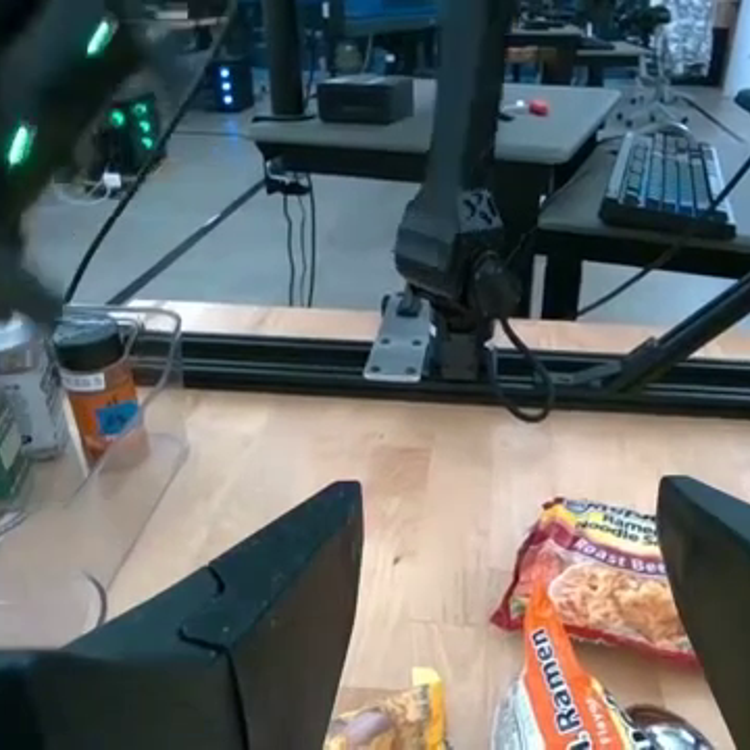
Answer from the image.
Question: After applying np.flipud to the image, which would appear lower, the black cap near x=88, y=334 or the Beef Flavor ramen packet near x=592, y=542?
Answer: the black cap

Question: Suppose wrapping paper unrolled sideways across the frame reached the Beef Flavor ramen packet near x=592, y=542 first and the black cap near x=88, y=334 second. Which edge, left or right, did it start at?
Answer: right

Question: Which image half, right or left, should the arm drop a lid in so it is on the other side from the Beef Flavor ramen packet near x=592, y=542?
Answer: left

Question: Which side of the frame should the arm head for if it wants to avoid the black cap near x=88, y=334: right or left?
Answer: right

